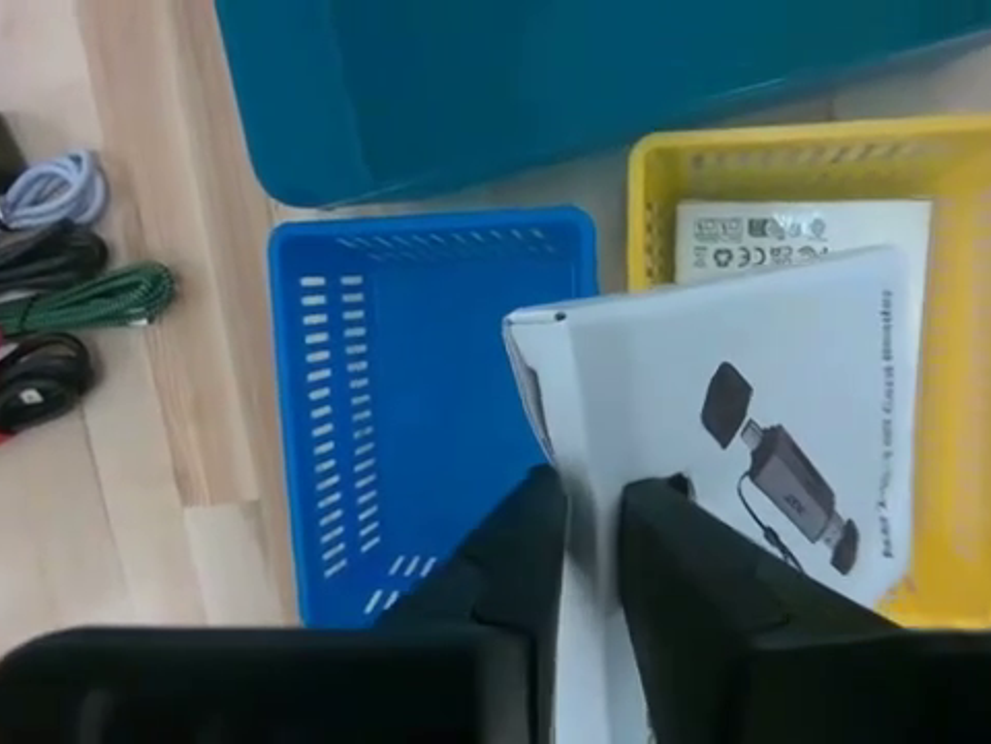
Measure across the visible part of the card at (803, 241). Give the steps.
True span ≈ 8.3 cm
Opposite edges: (678, 241), (928, 241)
Span in the image = 928 - 678 = 250 px
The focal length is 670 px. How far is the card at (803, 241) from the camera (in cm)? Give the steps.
Distance from the camera = focal length · true span / span in the image = 670 · 8.3 / 250 = 22.2 cm
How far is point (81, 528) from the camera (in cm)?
33.6
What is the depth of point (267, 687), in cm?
3.6
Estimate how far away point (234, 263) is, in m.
0.299
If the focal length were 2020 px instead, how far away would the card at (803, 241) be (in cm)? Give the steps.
Distance from the camera = focal length · true span / span in the image = 2020 · 8.3 / 250 = 67.1 cm
